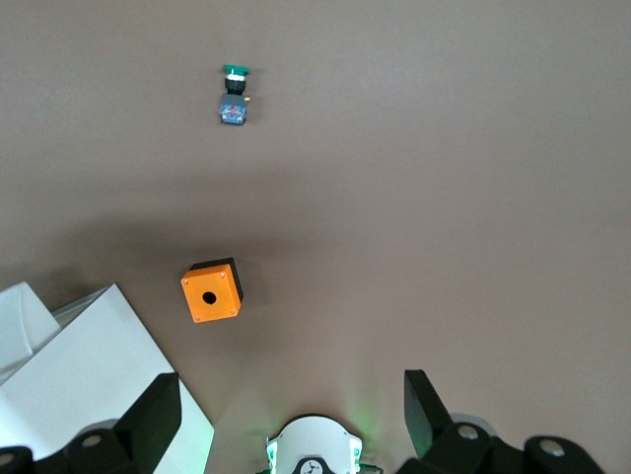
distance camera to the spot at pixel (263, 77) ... 556 mm
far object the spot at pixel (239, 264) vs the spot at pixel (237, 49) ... the spot at pixel (239, 264)
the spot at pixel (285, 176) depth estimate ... 603 mm
